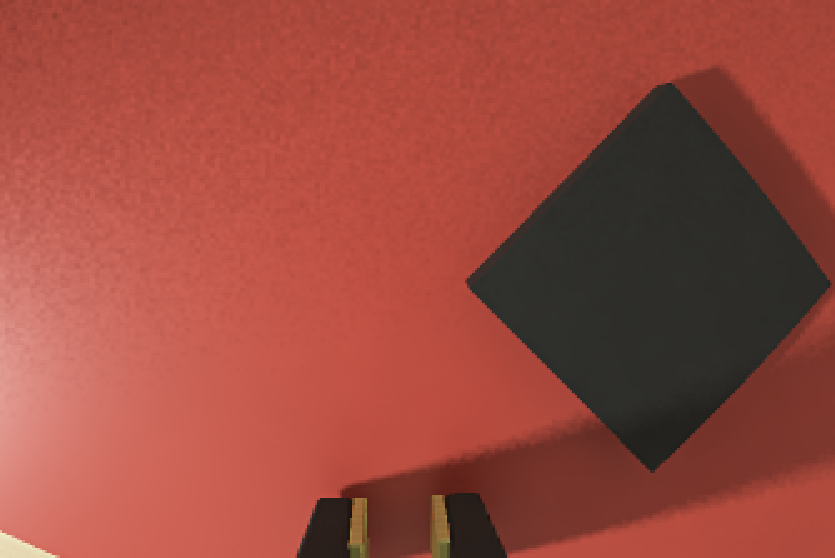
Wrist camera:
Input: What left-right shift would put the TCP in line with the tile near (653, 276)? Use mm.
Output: right 45
